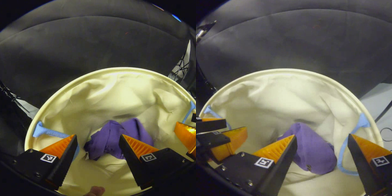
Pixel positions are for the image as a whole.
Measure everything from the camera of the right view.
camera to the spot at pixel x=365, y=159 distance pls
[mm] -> 61 mm.
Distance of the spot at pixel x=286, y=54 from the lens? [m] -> 0.374 m.
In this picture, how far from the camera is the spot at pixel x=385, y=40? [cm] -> About 24.7 cm from the camera.
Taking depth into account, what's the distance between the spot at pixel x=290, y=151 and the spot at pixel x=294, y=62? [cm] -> roughly 37.5 cm
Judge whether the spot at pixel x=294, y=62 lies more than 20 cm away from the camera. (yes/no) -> yes
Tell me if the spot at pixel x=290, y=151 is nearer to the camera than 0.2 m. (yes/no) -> yes
